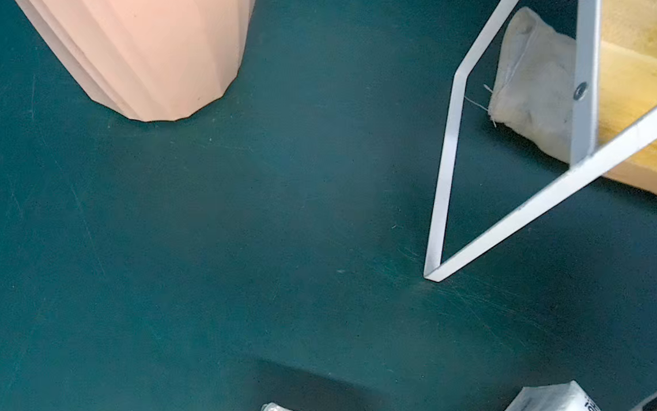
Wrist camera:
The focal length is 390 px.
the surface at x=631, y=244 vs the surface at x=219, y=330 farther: surface at x=631, y=244
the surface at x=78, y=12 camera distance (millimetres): 202
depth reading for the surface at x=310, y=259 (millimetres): 299
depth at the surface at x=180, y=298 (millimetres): 265
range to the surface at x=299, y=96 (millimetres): 352
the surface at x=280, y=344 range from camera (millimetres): 270
